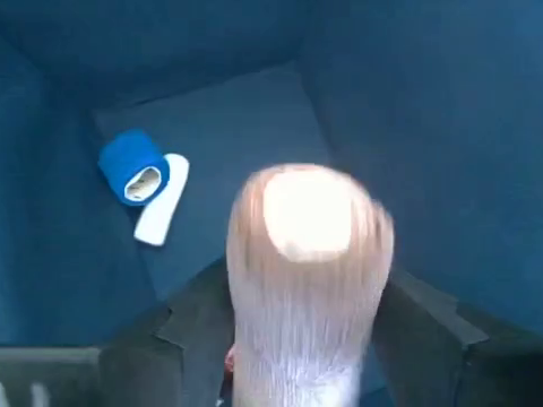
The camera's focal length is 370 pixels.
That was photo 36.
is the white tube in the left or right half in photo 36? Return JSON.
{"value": "left"}
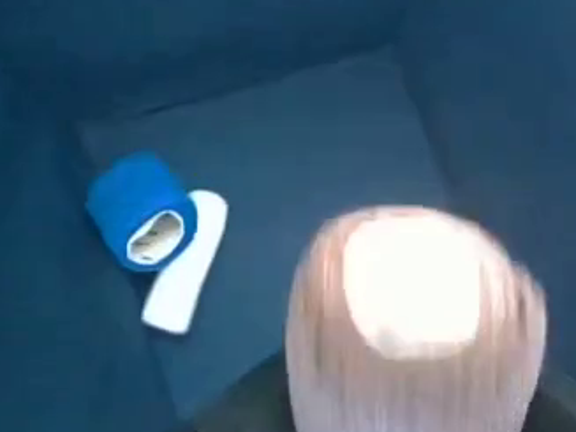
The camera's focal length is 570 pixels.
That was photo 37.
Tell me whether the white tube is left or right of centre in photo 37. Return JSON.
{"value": "left"}
